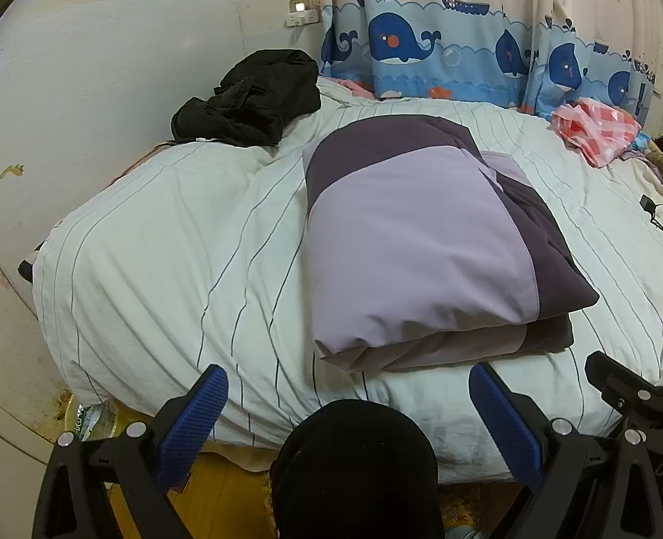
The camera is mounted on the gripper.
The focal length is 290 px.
**Estimate the true distance between the white striped bed near <166, 252> and the surface at <506, 232>. Give it in inches. Digits only.**
15.6

**Work out how far the surface at <491, 228> is from the camera's viewpoint. Give it in inches. Digits only.**
8.1

**At which pixel can you see the crumpled black garment, and how far away, in inches?**
<252, 99>, 24.9 inches

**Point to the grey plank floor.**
Not in the image.

**How far away from the viewer does the surface at <375, 251> sit? Give it in inches. Digits only.**
8.7

